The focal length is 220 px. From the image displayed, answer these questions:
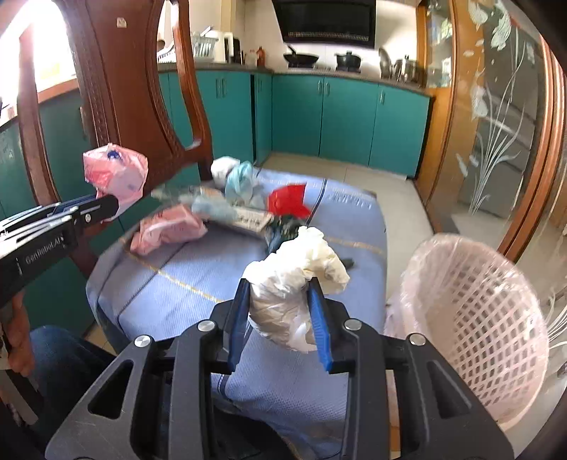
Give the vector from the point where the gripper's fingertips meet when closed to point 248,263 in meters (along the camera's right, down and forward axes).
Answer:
(-0.044, 0.009, 0.155)

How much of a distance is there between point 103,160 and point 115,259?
0.651 feet

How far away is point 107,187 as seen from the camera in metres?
0.130

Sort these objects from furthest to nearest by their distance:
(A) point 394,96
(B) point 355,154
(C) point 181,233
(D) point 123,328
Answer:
(B) point 355,154 → (A) point 394,96 → (C) point 181,233 → (D) point 123,328

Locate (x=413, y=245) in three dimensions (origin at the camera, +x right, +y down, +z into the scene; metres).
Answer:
(0.682, 0.083, 0.978)

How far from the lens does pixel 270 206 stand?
0.358 metres

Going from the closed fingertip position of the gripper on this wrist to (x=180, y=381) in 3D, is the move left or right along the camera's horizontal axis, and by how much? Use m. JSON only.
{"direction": "left", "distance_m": 0.030}

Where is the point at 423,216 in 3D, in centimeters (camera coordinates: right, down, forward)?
(90.9, -8.1, 118.0)

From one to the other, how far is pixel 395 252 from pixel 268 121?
4.497 ft

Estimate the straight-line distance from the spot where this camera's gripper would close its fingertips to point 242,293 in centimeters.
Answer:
3.3

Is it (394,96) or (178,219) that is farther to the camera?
(394,96)

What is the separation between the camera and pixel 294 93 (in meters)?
1.489

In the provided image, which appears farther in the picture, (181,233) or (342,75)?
(342,75)

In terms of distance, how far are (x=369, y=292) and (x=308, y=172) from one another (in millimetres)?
1453

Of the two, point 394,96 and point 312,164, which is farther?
point 312,164

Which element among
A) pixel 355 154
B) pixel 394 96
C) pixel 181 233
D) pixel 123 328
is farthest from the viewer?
pixel 355 154

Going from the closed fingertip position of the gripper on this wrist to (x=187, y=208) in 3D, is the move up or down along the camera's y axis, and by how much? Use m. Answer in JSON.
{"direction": "up", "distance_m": 0.064}

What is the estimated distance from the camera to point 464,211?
0.742 m

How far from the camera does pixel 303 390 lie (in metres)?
0.152

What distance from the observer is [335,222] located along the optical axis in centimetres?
35.5

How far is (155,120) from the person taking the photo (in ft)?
1.056

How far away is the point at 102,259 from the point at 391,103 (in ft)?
5.934

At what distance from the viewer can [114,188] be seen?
0.137 meters

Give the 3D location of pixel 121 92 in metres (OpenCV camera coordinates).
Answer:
(-0.266, -0.228, 0.232)

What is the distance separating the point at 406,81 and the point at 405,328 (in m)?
2.017

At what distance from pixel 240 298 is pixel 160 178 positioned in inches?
13.89

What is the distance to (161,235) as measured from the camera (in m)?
0.286
